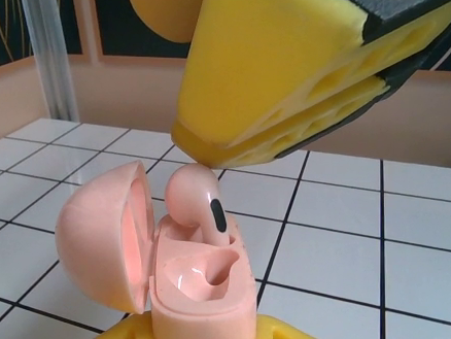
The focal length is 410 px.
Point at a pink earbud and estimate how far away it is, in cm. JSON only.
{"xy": [193, 203], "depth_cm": 9.3}
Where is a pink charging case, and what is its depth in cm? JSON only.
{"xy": [200, 283], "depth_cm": 8.4}
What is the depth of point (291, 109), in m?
0.091
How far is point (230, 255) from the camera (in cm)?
8.9
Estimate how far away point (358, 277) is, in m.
0.370
